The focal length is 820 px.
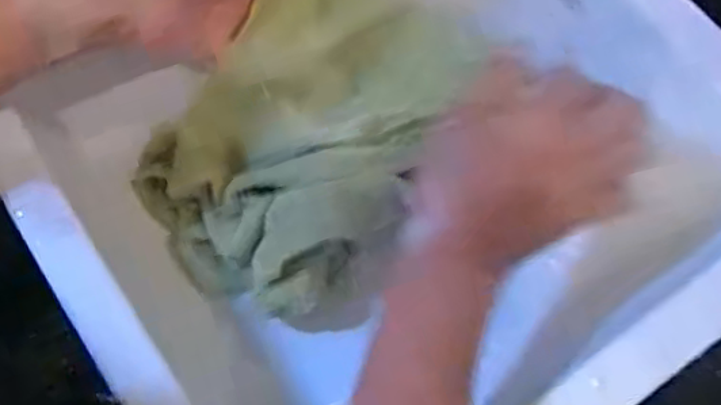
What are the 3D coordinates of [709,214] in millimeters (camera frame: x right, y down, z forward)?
(209, 5, 528)

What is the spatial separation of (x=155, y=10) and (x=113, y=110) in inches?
4.93

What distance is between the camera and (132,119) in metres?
0.538

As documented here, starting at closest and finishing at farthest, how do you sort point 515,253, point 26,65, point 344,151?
point 26,65, point 515,253, point 344,151

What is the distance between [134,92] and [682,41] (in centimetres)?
34.8

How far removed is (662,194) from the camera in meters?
0.545

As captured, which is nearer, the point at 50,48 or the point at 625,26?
the point at 50,48

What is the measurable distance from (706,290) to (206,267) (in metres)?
0.280

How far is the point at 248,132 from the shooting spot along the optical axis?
494 millimetres

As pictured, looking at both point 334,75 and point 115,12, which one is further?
point 334,75

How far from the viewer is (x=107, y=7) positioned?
1.332ft

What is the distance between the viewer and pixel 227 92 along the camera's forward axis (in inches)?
19.26

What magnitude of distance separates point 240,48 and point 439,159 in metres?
0.148

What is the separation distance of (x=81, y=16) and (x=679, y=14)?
35.5 cm

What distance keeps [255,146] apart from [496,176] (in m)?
0.157

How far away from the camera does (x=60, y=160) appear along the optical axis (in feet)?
1.640

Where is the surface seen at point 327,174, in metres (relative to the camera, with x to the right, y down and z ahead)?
(-0.021, -0.018, 0.492)

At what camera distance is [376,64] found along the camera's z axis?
0.495m

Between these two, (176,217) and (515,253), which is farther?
(176,217)

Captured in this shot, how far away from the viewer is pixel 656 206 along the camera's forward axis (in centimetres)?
54.4

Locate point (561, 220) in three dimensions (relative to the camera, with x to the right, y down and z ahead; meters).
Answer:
(0.104, 0.008, 0.450)

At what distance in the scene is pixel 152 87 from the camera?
54.5 centimetres

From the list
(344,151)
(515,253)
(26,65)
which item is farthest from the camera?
(344,151)
